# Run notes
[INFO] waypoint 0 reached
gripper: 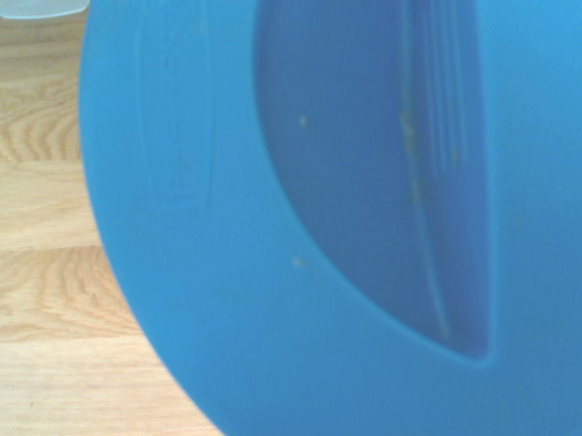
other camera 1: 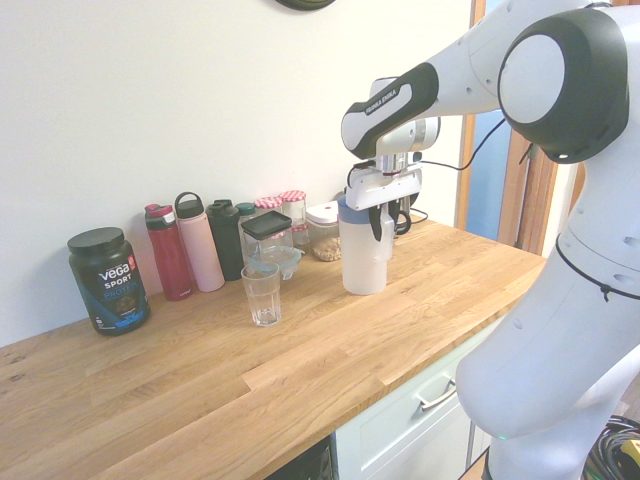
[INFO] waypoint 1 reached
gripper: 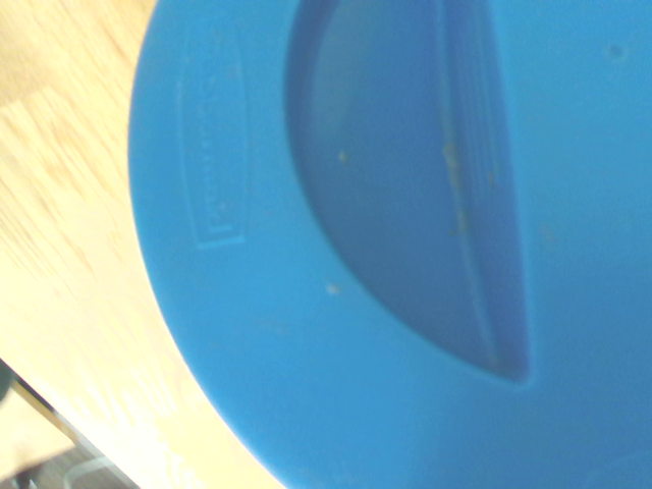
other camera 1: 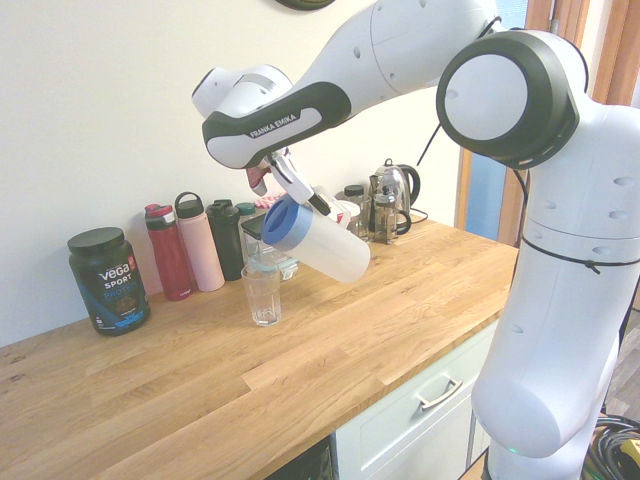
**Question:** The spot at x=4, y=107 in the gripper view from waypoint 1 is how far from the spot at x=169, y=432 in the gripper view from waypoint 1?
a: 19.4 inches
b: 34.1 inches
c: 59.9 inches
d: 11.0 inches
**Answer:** d

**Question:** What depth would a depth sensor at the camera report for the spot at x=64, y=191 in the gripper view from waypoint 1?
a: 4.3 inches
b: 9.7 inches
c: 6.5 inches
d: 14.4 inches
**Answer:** d

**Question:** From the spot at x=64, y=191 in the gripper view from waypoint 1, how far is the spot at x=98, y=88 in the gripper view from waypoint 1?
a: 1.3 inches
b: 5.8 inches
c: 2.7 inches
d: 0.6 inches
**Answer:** c

